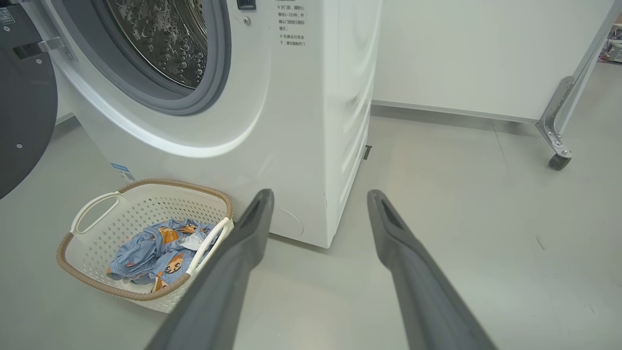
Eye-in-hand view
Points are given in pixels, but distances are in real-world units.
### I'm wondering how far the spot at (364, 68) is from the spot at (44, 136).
24.6 inches

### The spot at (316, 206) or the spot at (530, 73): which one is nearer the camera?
the spot at (316, 206)

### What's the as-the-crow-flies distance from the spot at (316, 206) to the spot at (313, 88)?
8.1 inches

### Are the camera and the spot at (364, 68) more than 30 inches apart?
no

